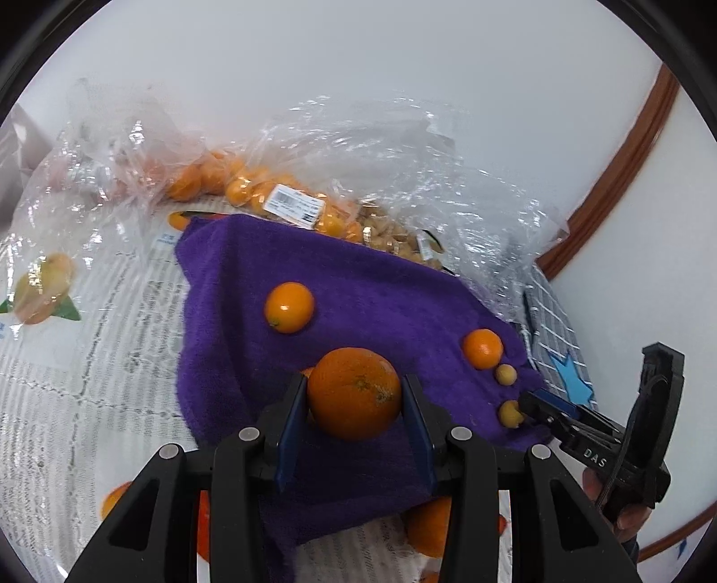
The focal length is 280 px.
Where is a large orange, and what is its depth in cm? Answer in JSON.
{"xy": [354, 387], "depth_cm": 10.5}
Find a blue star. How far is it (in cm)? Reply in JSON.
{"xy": [578, 391], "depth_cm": 33.5}
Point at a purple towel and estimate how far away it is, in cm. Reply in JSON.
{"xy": [409, 312], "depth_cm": 27.4}
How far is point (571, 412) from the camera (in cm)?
19.5
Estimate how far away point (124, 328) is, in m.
0.125
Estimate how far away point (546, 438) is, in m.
0.202
